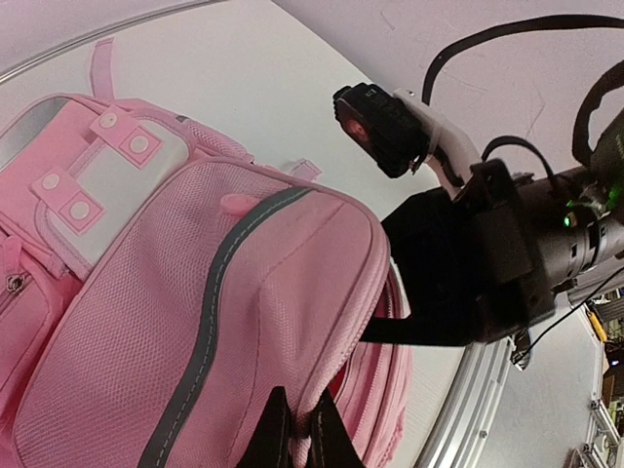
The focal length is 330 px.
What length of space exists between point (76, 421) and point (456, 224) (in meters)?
0.231

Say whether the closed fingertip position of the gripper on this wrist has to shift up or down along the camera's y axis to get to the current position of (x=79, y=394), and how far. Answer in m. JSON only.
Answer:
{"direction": "down", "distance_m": 0.049}

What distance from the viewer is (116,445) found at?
0.142 metres

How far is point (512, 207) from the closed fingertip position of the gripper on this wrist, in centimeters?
9.8

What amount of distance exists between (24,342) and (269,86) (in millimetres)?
450

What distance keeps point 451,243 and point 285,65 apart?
1.595 feet

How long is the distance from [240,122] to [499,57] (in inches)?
18.08

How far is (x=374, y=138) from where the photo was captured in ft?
0.572

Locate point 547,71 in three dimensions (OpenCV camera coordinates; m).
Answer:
(0.421, -0.269, 0.422)

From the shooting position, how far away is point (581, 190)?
0.127 meters

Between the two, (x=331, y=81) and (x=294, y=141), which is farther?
(x=331, y=81)

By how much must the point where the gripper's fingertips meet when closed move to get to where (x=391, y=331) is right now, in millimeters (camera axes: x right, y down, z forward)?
(36, -9, 34)

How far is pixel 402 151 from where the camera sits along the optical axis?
16.7cm

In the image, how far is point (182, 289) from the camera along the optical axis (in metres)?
0.195

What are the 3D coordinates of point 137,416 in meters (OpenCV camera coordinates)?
(-0.095, 0.109, 0.154)

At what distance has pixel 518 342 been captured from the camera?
1.519 ft

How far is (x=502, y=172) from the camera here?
0.385 ft

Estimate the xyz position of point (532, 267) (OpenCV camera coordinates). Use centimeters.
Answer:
(8.2, 1.4, 9.9)

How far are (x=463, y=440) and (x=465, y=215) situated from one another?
0.383 meters

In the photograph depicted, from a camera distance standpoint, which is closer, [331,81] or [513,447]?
[513,447]

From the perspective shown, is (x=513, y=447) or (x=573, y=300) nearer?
(x=513, y=447)

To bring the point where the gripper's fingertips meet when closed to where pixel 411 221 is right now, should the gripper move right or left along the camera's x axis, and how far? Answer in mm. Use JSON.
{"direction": "right", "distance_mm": 47}

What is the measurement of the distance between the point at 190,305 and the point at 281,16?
629 mm

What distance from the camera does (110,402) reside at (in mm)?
154

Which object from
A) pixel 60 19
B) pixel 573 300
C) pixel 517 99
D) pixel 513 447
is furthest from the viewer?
pixel 573 300

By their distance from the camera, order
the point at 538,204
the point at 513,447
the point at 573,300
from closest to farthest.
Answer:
the point at 538,204 < the point at 513,447 < the point at 573,300

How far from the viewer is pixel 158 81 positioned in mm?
390
